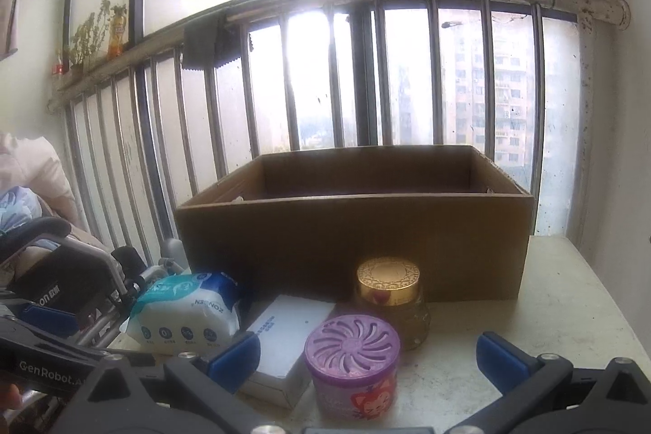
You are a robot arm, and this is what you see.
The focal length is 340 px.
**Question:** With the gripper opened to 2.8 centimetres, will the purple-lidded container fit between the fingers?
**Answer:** nope

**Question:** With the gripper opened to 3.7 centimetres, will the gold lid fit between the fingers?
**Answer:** nope

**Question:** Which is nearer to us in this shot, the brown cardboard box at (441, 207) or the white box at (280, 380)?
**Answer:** the white box

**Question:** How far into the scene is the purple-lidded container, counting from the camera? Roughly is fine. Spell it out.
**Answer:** twenty-four centimetres

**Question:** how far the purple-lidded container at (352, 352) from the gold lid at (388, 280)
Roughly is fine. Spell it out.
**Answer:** eight centimetres

